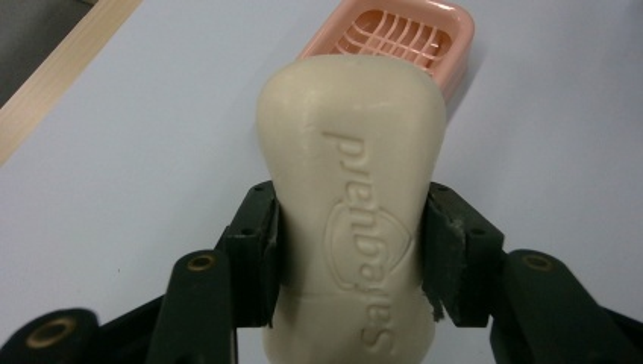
(1) distance from camera to the soap bar at pixel (349, 205) (cm)? Just the number.
Solution: 8.2
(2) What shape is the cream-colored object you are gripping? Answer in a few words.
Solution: Long, rounded, narrower in the middle
(3) How far away does the soap dish at pixel (446, 29) sit from the point where this was shot (cm)? Just the number.
Solution: 20.2
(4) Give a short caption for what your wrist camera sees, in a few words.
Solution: Gripper holding a bar of soap
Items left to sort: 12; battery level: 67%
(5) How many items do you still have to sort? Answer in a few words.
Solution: 12 items
(6) Q: distance between the soap bar at pixel (349, 205) and the spot at (219, 200) (cm)? Just the number.
Solution: 15.9
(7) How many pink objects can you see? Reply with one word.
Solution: One
